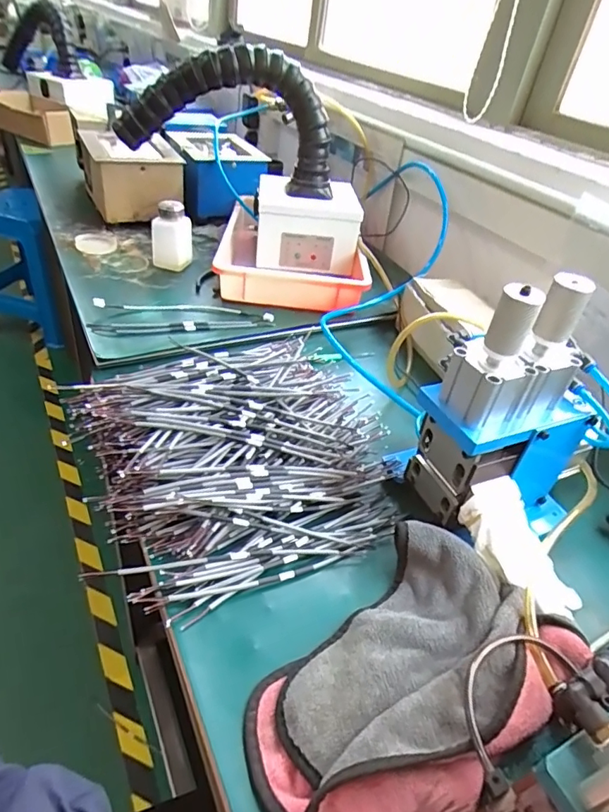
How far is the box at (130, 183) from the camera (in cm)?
103.2
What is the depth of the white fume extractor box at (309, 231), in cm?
93.1
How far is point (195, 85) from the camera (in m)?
0.755
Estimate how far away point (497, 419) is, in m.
0.418
